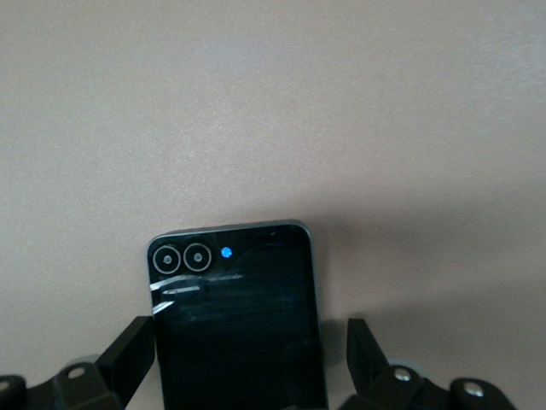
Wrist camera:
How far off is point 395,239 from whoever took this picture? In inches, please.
5.9 inches, roughly.
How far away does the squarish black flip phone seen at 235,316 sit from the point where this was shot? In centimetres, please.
Depth: 13.7 centimetres.
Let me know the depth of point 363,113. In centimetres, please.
It's roughly 14.7 centimetres from the lens.
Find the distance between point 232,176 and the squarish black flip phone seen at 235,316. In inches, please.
~2.4 inches
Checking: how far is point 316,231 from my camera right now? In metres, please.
Roughly 0.151 metres.
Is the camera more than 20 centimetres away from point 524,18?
no
